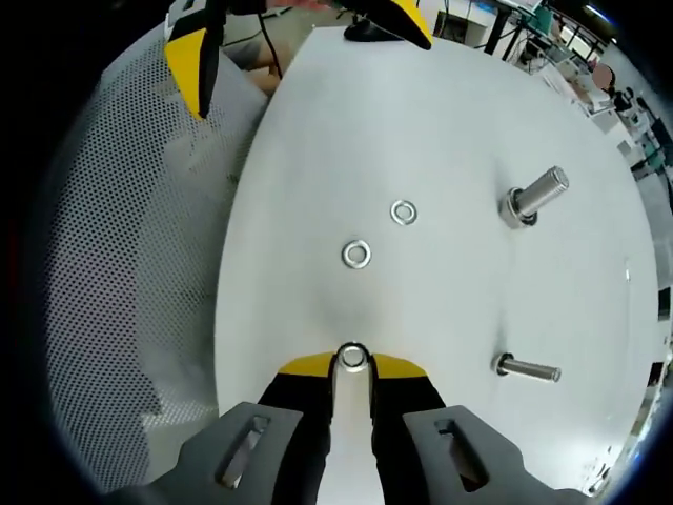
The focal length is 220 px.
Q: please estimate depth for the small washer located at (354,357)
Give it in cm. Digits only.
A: 12.2
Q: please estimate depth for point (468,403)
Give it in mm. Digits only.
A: 115
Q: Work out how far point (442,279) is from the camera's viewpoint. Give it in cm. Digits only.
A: 13.8
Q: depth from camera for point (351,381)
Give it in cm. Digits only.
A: 12.3
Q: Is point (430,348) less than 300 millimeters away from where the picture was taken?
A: yep
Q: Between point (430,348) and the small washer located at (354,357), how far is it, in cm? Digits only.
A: 4.9
